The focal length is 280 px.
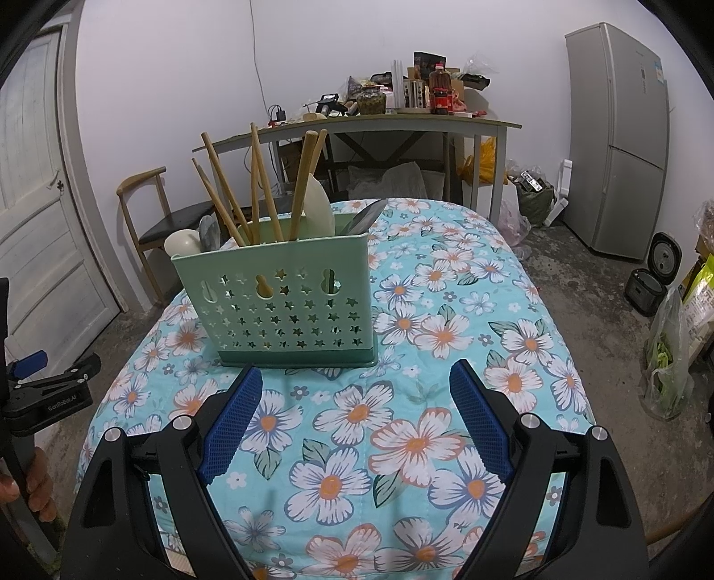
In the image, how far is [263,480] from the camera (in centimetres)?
18.0

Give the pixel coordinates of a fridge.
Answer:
(620, 138)

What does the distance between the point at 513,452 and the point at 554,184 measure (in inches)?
97.31

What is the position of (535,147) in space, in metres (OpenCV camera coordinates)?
(1.425, -1.152, 1.568)

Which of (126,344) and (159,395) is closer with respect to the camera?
(159,395)

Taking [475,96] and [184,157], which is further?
[475,96]

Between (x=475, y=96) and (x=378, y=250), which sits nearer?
(x=378, y=250)

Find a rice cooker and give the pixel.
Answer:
[652,277]

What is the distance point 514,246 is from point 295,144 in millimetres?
1470

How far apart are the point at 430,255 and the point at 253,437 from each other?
358mm

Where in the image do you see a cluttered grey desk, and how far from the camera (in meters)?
(379, 121), 0.731 meters

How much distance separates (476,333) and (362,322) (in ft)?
0.46

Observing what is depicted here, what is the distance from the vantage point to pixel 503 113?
1502 millimetres

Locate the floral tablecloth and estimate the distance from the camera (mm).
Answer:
(402, 446), 201 mm

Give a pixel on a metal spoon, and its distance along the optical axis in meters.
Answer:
(371,214), 0.212 meters

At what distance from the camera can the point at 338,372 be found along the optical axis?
272mm

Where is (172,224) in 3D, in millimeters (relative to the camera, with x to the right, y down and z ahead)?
(-864, -335, 1069)

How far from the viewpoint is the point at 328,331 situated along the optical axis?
0.26 meters

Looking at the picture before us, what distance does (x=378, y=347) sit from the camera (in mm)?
297

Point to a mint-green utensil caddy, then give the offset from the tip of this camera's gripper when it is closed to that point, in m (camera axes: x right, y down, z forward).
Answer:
(286, 299), offset (-0.060, -0.032, 0.106)

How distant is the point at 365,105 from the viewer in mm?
976

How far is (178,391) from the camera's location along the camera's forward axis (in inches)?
10.16

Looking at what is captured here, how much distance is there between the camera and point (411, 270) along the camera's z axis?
15.82 inches
